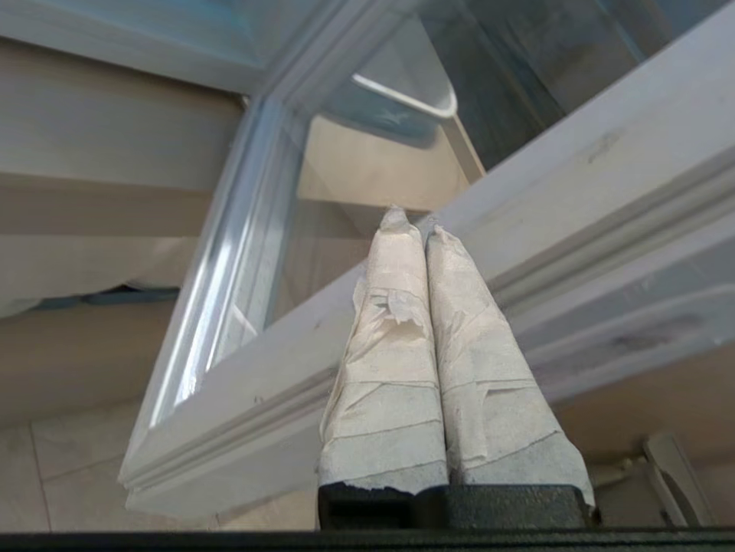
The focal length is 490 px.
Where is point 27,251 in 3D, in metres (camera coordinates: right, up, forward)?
(-0.414, 0.029, 0.613)

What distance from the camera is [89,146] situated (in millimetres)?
372

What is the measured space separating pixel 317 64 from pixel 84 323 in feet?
1.956

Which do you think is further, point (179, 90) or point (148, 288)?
point (148, 288)

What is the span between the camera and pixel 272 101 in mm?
469

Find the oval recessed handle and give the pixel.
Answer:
(642, 330)

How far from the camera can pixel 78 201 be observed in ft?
1.264

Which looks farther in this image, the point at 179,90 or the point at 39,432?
the point at 39,432

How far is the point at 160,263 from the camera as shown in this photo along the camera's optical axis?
0.762 meters

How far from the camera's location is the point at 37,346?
2.413 ft

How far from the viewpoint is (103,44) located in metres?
0.383

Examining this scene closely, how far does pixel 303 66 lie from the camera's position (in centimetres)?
44.5

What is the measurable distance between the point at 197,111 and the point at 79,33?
113mm

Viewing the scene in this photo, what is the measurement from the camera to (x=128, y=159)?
1.284 ft

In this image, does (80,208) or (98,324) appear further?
(98,324)

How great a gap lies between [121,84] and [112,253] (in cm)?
34.1

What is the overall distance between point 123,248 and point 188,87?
31.2 cm

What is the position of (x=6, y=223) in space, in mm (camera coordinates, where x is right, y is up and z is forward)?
(-278, 40, 388)
